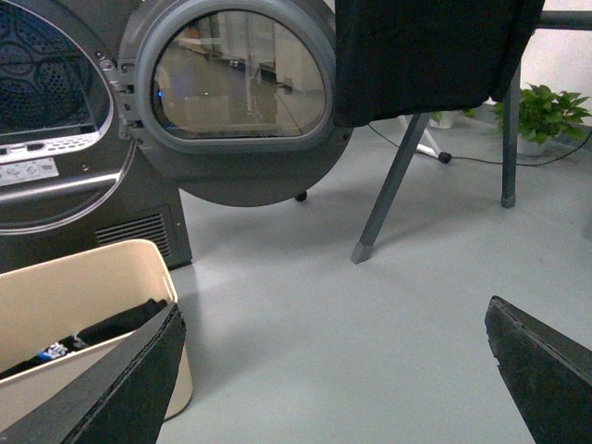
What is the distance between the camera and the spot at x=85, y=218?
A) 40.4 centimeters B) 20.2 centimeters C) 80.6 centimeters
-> C) 80.6 centimeters
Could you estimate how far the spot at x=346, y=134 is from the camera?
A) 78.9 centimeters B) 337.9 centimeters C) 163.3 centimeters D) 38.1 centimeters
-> A) 78.9 centimeters
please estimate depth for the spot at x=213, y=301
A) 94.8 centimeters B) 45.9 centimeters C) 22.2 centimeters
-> A) 94.8 centimeters
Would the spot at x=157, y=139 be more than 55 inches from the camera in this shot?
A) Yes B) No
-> B) No
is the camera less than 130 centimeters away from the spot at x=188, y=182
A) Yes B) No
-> A) Yes
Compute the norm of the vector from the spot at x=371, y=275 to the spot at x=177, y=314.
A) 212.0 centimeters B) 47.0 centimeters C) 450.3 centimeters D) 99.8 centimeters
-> D) 99.8 centimeters
